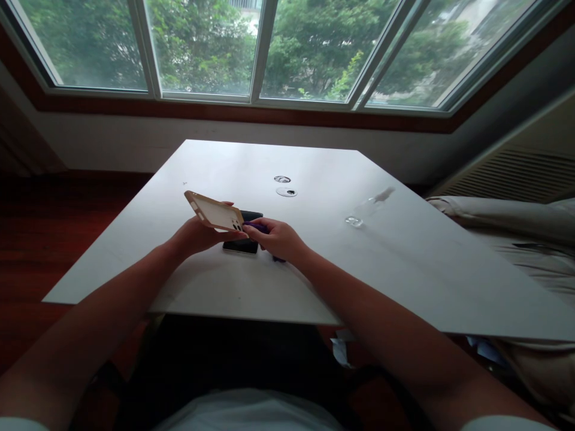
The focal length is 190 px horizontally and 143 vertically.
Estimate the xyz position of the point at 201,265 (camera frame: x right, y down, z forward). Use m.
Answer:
(-0.157, 0.125, 0.320)

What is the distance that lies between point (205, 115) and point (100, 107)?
76.9 cm

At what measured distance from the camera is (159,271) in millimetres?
248

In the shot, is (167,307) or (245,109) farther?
(245,109)

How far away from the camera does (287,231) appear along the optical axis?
13.74 inches

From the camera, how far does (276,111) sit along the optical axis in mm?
1490

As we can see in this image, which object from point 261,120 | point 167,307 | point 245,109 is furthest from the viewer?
point 261,120

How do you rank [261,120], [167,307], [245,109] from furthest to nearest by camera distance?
[261,120] > [245,109] > [167,307]

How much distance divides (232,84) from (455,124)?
858.6 centimetres

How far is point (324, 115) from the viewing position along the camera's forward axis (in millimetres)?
1611

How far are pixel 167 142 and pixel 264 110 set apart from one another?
913 millimetres

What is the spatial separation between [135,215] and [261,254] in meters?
0.34

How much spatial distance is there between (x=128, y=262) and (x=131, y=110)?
5.306ft

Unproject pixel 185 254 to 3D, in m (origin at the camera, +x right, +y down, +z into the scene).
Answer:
(-0.165, 0.086, 0.274)

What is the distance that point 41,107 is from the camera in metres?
0.84

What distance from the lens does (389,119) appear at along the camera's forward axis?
6.112 feet

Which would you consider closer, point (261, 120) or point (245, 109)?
point (245, 109)

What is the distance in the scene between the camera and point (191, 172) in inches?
24.17

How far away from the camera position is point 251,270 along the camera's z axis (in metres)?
0.35

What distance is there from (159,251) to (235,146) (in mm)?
876

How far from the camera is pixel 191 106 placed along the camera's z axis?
1.20 meters

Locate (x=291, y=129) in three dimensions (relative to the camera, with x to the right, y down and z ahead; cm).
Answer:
(2.0, -102.5, 177.0)
